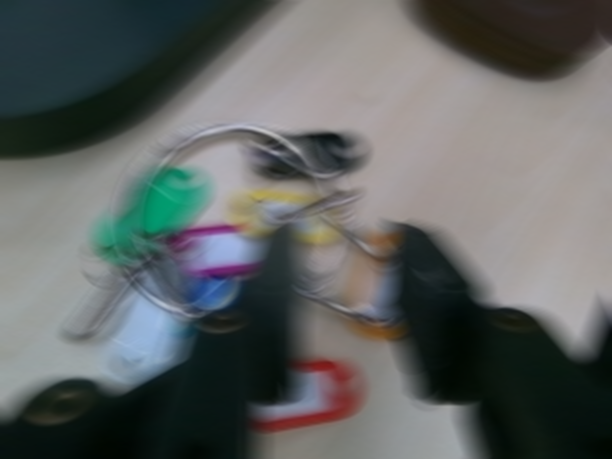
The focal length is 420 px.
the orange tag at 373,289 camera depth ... 17.6cm
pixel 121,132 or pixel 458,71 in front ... pixel 121,132
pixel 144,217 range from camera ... 16.4cm
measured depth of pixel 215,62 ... 19.5cm
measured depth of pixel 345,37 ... 21.4cm
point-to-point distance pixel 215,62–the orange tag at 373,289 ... 12.9cm
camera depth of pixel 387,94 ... 20.8cm
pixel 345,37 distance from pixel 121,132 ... 12.1cm
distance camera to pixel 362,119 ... 20.1cm
